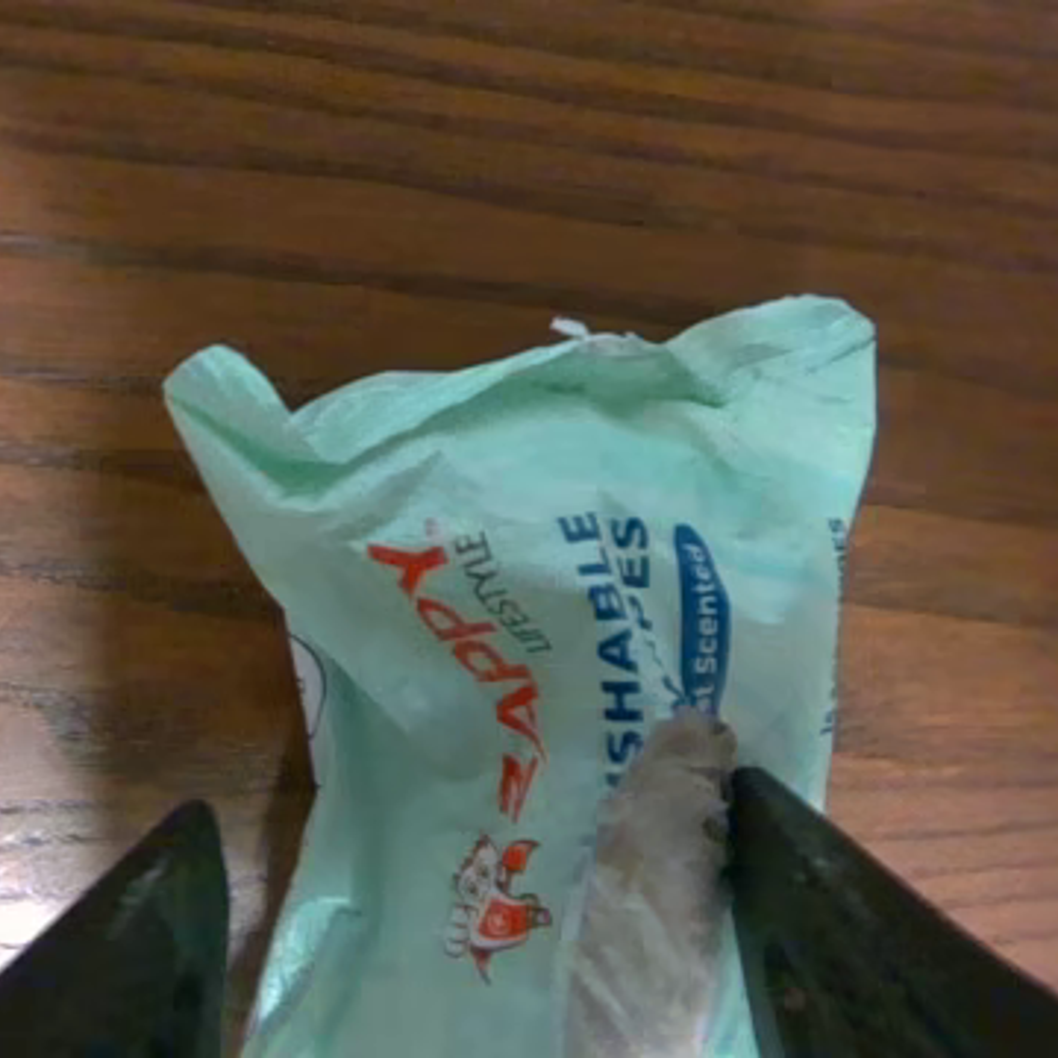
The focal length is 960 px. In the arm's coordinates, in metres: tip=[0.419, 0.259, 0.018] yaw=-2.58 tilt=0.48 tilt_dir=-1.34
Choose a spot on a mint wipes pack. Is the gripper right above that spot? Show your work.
Mint wipes pack: pixel (545, 709)
Where the gripper would land: (444, 873)
Gap right in the image ≈ 0.009 m
Gap up in the image ≈ 0.017 m
Image right, in the arm's axes = (cos(yaw), sin(yaw)) = (cos(-2.58), sin(-2.58)) = (-0.846, -0.533)
Image up, in the arm's axes = (-sin(yaw), cos(yaw)) = (0.533, -0.846)
Move = gap right * image right + gap up * image up = 0.009 * (-0.846, -0.533) + 0.017 * (0.533, -0.846) = (0.001, -0.019) m
Goal = tip + move = (0.419, 0.259) + (0.001, -0.019) = (0.420, 0.240) m
Length of the move = sqrt(0.001^2 + (-0.019)^2) = 0.019 m
Lined up (within 0.02 m)? 0.019 < 0.02, so yes
